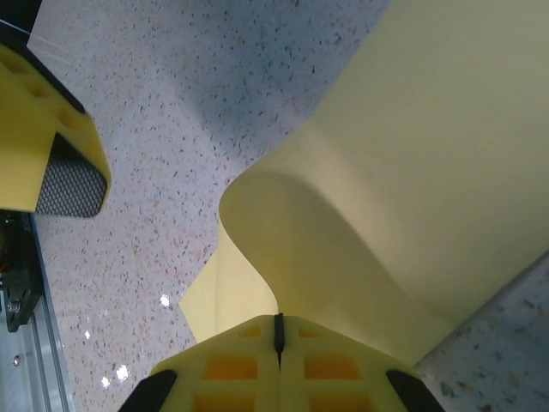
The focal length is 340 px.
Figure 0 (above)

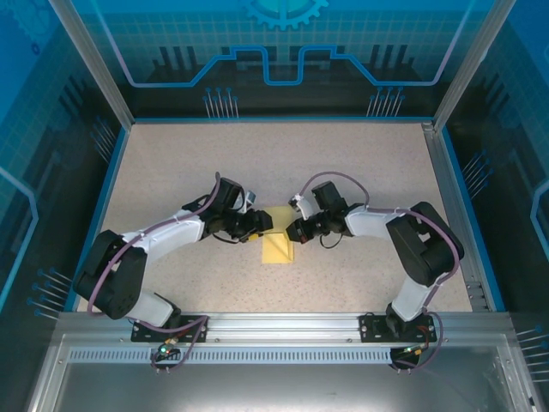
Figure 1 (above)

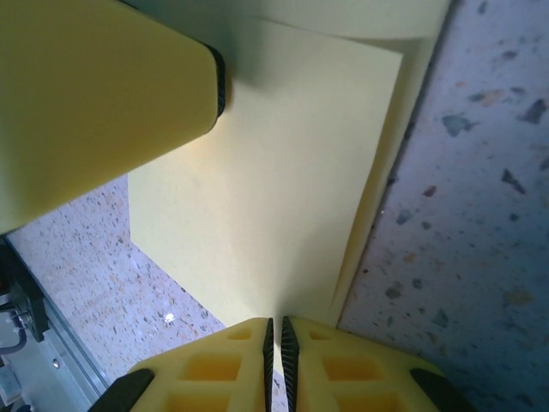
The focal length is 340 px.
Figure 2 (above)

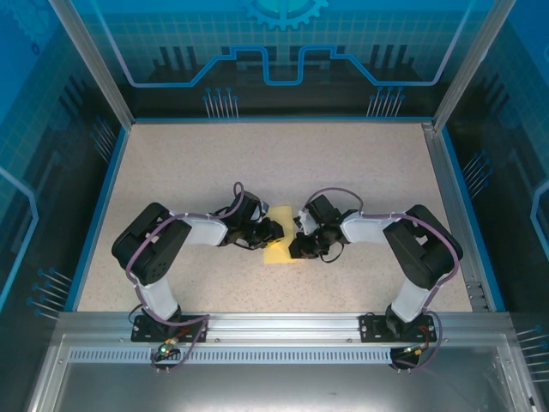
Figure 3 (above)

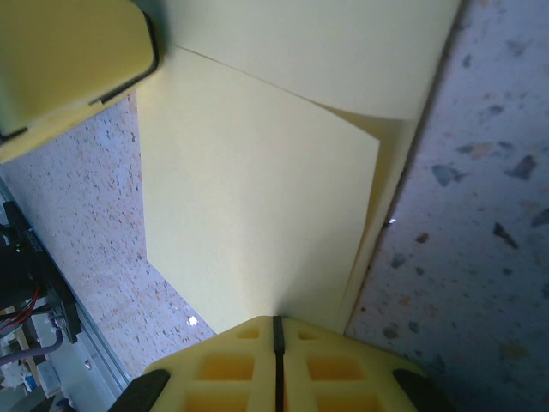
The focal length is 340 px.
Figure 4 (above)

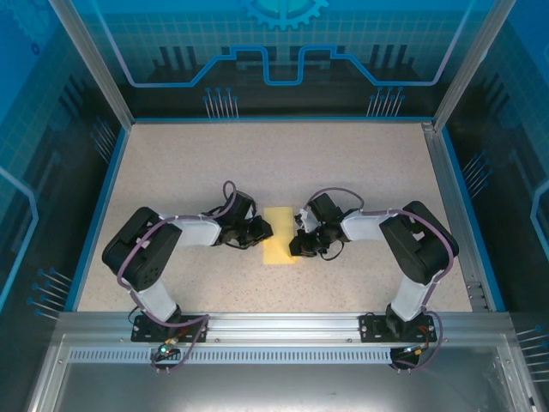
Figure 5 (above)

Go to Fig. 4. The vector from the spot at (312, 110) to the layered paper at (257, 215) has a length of 3.2 cm.
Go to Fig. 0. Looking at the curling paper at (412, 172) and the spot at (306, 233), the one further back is the spot at (306, 233).
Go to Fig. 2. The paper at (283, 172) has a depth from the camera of 7.8 cm.
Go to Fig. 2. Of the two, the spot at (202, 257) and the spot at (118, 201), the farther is the spot at (118, 201).
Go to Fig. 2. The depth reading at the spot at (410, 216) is 6.2 cm.
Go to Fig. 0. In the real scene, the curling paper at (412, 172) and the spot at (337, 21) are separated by 7.6 cm, point to point.
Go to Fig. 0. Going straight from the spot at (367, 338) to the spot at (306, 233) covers 4.5 cm.
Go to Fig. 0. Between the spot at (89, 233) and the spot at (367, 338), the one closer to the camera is the spot at (367, 338).
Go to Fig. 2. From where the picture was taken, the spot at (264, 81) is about 7.4 cm away.
